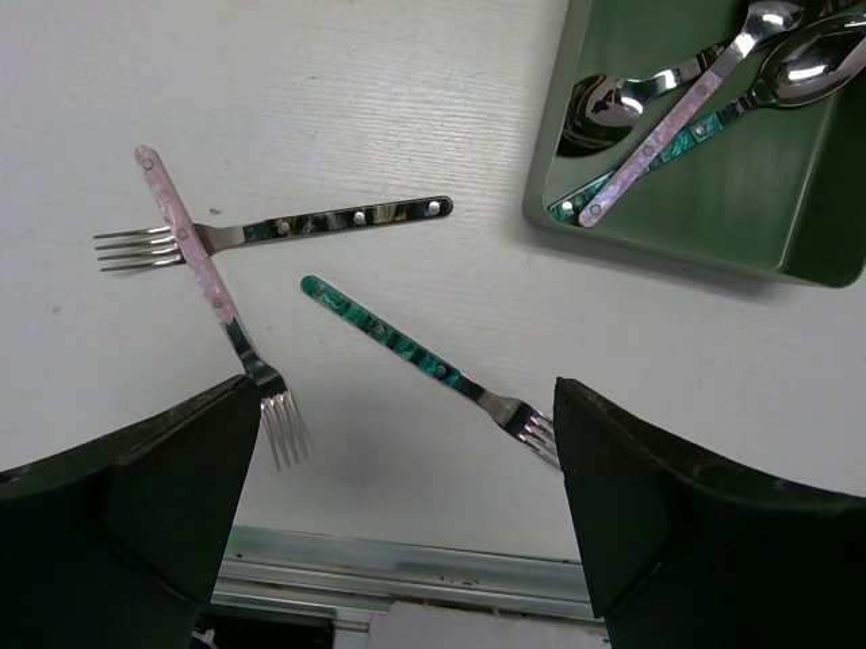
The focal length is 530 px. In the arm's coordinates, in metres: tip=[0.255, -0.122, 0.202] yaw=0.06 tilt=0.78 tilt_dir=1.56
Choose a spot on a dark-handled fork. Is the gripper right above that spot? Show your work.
Dark-handled fork: pixel (340, 221)
Going straight down, the gripper lands at: (396, 323)
Offset right in the picture ≈ -0.033 m
Offset up in the picture ≈ 0.064 m
Picture right, in the arm's axes = (cos(yaw), sin(yaw)) = (cos(0.06), sin(0.06)) = (0.998, 0.060)
Picture up, in the arm's axes = (-sin(yaw), cos(yaw)) = (-0.060, 0.998)
Move = offset right × picture right + offset up × picture up = -0.033 × (0.998, 0.060) + 0.064 × (-0.060, 0.998) = (-0.037, 0.062) m
New position = tip + move = (0.255, -0.122) + (-0.037, 0.062) = (0.218, -0.060) m
Distance to move = √((-0.037)² + 0.062²) = 0.072 m
Lined up (within 0.02 m)? 0.072 ≥ 0.02, so no
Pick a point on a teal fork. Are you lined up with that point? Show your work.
Teal fork: pixel (407, 349)
Going straight down, the gripper lands at: (396, 323)
Offset right in the picture ≈ 0.007 m
Offset up in the picture ≈ -0.016 m
Picture right, in the arm's axes = (cos(yaw), sin(yaw)) = (cos(0.06), sin(0.06)) = (0.998, 0.060)
Picture up, in the arm's axes = (-sin(yaw), cos(yaw)) = (-0.060, 0.998)
Move = offset right × picture right + offset up × picture up = 0.007 × (0.998, 0.060) + (-0.016) × (-0.060, 0.998) = (0.008, -0.016) m
New position = tip + move = (0.255, -0.122) + (0.008, -0.016) = (0.263, -0.138) m
Distance to move = √(0.008² + (-0.016)²) = 0.018 m
Lined up (within 0.02 m)? 0.018 < 0.02, so yes
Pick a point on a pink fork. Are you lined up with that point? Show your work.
Pink fork: pixel (204, 271)
Going straight down, the gripper lands at: (396, 323)
Offset right in the picture ≈ -0.118 m
Offset up in the picture ≈ 0.034 m
Picture right, in the arm's axes = (cos(yaw), sin(yaw)) = (cos(0.06), sin(0.06)) = (0.998, 0.060)
Picture up, in the arm's axes = (-sin(yaw), cos(yaw)) = (-0.060, 0.998)
Move = offset right × picture right + offset up × picture up = -0.118 × (0.998, 0.060) + 0.034 × (-0.060, 0.998) = (-0.120, 0.027) m
New position = tip + move = (0.255, -0.122) + (-0.120, 0.027) = (0.135, -0.095) m
Distance to move = √((-0.120)² + 0.027²) = 0.123 m
Lined up (within 0.02 m)? 0.123 ≥ 0.02, so no
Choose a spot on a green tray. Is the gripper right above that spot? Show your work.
Green tray: pixel (799, 203)
Going straight down, the gripper lands at: (396, 323)
Offset right in the picture ≈ 0.259 m
Offset up in the picture ≈ 0.077 m
Picture right, in the arm's axes = (cos(yaw), sin(yaw)) = (cos(0.06), sin(0.06)) = (0.998, 0.060)
Picture up, in the arm's axes = (-sin(yaw), cos(yaw)) = (-0.060, 0.998)
Move = offset right × picture right + offset up × picture up = 0.259 × (0.998, 0.060) + 0.077 × (-0.060, 0.998) = (0.254, 0.092) m
New position = tip + move = (0.255, -0.122) + (0.254, 0.092) = (0.509, -0.030) m
Distance to move = √(0.254² + 0.092²) = 0.270 m
Lined up (within 0.02 m)? 0.270 ≥ 0.02, so no
